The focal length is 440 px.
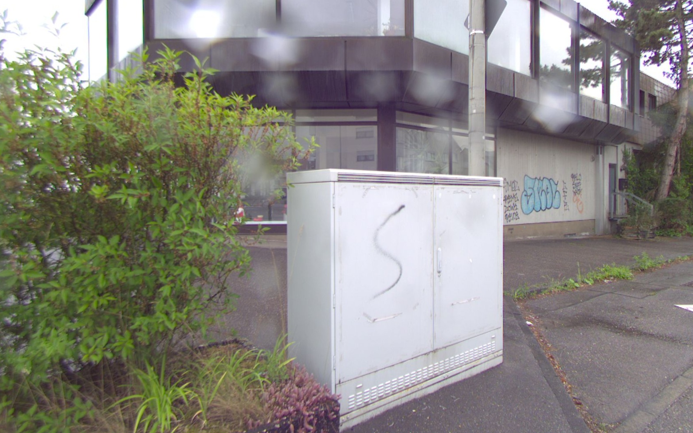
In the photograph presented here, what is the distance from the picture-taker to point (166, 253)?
855 cm

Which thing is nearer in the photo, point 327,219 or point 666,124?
point 327,219

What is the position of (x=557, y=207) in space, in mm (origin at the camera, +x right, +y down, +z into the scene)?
(7566, -323, 15368)

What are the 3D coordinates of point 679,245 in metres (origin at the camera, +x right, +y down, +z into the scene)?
(10.70, 0.89, 13.60)

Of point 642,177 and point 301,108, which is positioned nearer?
point 301,108

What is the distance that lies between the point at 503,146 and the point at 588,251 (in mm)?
3948

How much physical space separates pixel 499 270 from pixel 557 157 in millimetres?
9284

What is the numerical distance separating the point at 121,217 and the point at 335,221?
1099 millimetres

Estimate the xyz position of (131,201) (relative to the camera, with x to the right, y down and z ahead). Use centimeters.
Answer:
(-99, -7, 209)

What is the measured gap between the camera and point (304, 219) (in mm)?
2800

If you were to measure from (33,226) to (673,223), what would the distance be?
2103cm

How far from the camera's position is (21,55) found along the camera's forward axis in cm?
188

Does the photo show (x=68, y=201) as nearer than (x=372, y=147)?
Yes

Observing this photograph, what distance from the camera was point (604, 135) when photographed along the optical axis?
15.6m

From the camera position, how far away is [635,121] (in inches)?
632

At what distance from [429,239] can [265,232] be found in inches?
44.2

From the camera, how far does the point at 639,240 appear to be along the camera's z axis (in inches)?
579

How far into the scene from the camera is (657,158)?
64.1ft

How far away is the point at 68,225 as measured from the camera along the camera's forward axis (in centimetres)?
204

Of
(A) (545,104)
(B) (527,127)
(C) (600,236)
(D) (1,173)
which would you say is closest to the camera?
(D) (1,173)

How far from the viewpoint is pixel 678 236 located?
1663 cm

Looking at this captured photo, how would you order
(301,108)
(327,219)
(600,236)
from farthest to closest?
(600,236)
(301,108)
(327,219)

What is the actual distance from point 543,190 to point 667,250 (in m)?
4.01
